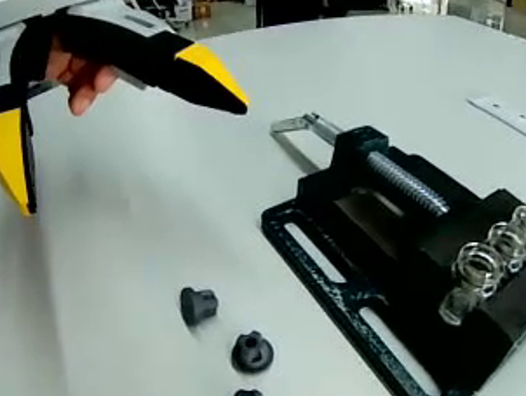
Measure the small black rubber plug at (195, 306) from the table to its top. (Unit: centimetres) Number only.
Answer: 1.5
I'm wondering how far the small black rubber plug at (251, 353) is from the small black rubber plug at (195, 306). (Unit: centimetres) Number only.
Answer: 3.5
